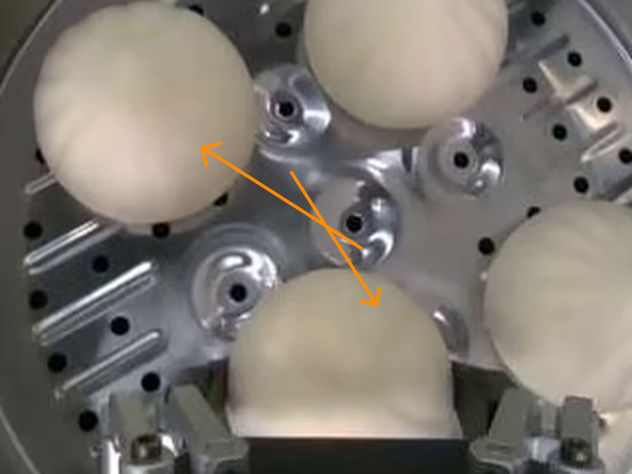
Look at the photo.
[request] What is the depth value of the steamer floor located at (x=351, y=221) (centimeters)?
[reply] About 25.2 cm.
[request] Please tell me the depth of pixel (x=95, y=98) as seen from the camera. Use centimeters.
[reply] About 20.0 cm.
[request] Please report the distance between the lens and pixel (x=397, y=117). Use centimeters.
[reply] About 23.8 cm.
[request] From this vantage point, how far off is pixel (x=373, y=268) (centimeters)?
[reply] About 24.9 cm.
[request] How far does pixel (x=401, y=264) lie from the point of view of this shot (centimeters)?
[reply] About 25.0 cm.
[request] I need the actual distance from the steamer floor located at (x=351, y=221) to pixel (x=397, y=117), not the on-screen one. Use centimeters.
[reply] About 4.3 cm.
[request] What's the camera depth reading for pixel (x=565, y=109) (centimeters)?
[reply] About 26.1 cm.
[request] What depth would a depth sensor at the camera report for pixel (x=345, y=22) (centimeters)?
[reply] About 22.5 cm.
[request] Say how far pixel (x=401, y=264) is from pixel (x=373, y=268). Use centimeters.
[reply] About 1.1 cm.
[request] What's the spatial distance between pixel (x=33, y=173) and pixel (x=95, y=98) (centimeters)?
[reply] About 5.4 cm.
